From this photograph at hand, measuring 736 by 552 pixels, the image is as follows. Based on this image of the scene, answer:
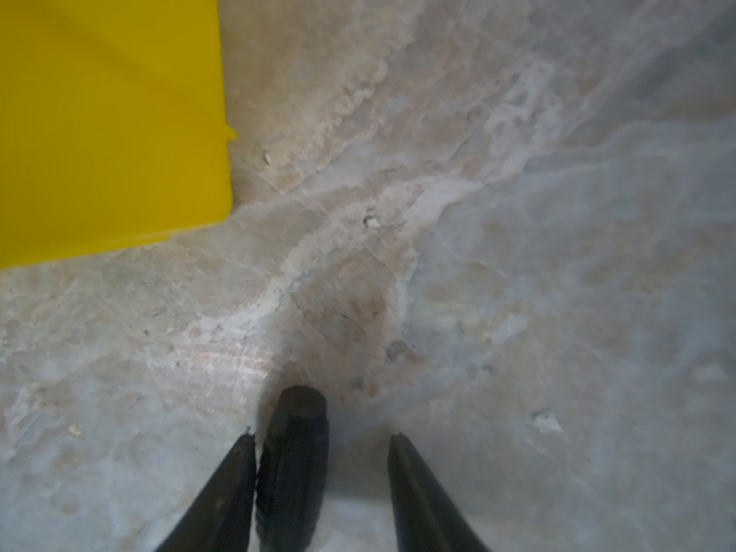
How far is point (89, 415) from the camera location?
0.10m

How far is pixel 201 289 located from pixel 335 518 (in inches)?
3.37

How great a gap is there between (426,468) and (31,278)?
13.0cm

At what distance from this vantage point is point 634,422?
10.1cm

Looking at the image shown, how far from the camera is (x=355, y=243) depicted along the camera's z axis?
8.8 centimetres

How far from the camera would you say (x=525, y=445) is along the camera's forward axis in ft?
0.33

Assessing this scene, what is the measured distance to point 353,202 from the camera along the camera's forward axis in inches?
3.36

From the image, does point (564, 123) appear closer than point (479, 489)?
Yes

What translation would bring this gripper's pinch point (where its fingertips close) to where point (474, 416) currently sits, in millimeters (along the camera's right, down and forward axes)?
(46, -10, 6)

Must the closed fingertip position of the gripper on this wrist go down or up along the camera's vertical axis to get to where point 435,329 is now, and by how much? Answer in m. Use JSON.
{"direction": "up", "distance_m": 0.036}

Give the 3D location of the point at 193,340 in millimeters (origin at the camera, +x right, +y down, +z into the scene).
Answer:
(-55, 19, 91)

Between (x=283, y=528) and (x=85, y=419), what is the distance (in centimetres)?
7.8

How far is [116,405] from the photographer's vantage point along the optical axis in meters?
0.10

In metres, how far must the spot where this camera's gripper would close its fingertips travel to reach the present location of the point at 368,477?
0.02

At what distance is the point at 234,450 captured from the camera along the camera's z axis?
8.0cm

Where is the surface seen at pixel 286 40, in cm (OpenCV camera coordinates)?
(-2.1, -5.6, 7.7)

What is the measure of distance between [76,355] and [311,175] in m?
0.10

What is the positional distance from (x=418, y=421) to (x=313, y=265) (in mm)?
56

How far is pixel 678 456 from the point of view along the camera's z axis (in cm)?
10.3

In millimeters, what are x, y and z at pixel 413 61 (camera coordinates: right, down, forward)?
(11, -50, 80)

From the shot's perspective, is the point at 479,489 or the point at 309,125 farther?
the point at 479,489

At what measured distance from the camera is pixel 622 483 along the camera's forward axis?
10.5cm

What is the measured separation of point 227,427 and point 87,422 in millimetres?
51

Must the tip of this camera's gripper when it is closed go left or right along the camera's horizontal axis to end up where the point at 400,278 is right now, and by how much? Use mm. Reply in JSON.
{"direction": "right", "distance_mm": 23}
